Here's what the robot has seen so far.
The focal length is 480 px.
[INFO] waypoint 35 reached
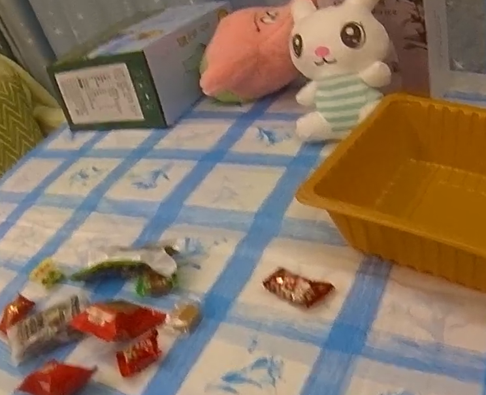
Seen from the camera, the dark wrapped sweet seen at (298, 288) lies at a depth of 38.6 cm.
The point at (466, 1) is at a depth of 65.5 cm.
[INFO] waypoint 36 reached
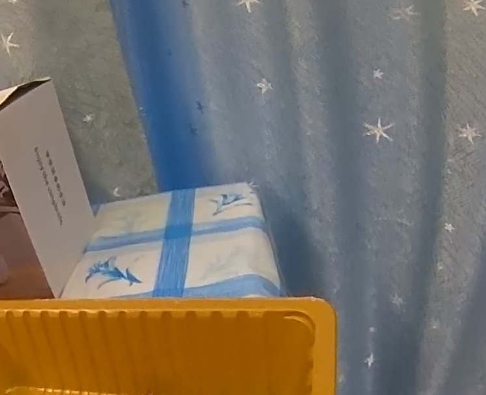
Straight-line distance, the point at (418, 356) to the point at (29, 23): 64.0 cm.
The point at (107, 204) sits 59.0 cm from the camera.
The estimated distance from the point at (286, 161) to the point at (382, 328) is 27.8 cm.
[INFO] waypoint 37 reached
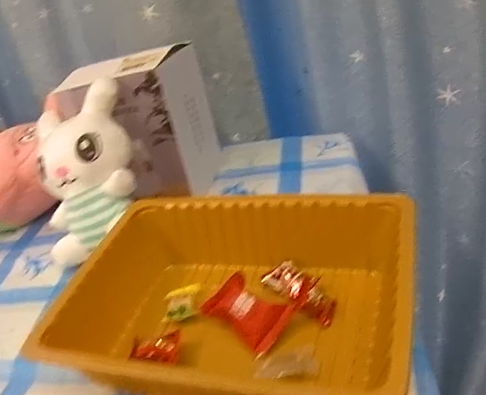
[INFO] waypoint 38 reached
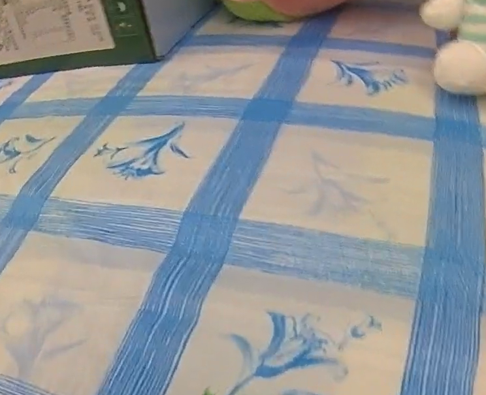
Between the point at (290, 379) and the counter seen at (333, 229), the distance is 7.9 cm.
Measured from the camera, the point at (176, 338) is 19.6 cm away.
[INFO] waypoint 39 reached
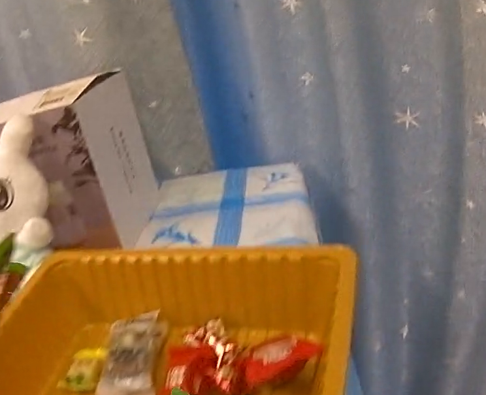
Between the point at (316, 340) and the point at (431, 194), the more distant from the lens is the point at (431, 194).
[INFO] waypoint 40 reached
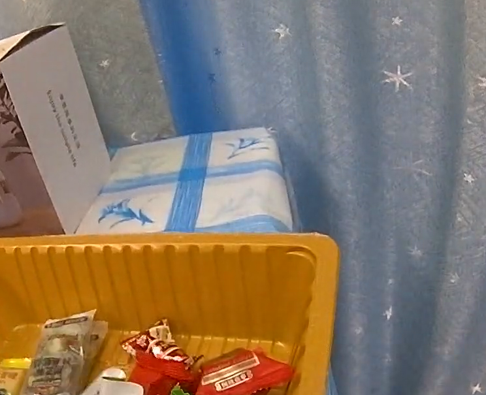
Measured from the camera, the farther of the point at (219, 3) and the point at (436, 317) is the point at (436, 317).
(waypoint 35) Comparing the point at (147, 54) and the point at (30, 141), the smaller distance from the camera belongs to the point at (147, 54).
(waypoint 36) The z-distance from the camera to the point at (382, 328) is 65.5 cm.
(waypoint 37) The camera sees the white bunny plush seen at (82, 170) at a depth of 48.8 cm.
